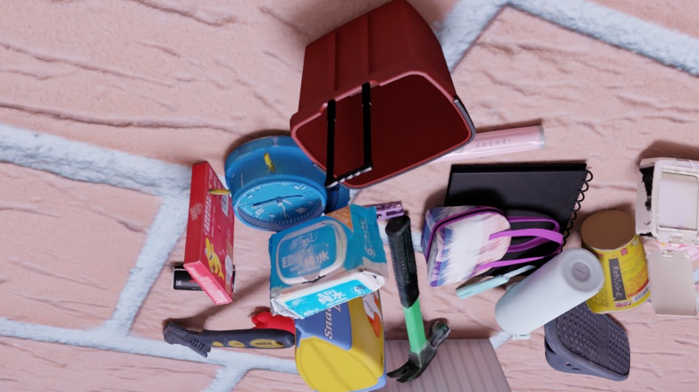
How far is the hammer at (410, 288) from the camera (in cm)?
111.6
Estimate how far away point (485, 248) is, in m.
0.97
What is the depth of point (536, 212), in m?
1.03
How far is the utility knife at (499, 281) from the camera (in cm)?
112.4
